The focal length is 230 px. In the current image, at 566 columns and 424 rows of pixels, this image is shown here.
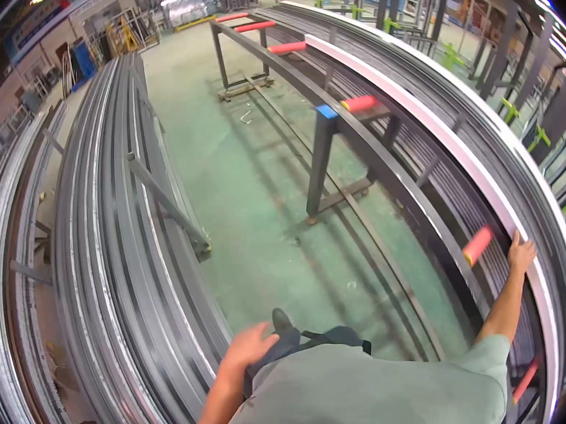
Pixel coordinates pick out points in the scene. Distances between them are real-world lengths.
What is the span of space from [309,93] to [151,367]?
49.95 inches

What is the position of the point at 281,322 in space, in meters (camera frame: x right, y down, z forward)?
(-0.008, 0.667, 1.236)

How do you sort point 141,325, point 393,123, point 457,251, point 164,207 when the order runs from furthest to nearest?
point 393,123
point 164,207
point 141,325
point 457,251

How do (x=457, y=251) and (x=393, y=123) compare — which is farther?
(x=393, y=123)

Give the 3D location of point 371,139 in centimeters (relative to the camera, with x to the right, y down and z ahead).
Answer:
(30.2, -24.8, 69.9)

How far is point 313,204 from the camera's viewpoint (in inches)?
52.12

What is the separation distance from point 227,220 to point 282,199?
437 mm

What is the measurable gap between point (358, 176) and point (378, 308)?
1056 mm

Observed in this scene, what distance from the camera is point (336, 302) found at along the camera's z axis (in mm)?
1286

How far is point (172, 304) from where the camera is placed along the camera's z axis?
2.369ft

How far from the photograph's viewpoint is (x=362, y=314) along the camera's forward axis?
123.5 centimetres

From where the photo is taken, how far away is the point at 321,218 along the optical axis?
1589 mm

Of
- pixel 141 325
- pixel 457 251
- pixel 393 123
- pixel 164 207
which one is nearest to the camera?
pixel 457 251

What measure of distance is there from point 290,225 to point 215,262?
57.8 centimetres

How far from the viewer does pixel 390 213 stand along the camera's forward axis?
162.7 centimetres

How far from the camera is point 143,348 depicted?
0.605 meters

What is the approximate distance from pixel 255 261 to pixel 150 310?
841 millimetres

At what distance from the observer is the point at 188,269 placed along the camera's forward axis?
2.762ft

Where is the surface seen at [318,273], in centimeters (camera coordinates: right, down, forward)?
(23.1, 39.5, 140.4)

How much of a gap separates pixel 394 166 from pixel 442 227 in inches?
9.56

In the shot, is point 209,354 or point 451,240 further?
point 209,354

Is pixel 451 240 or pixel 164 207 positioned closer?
pixel 451 240

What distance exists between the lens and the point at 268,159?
6.126 feet
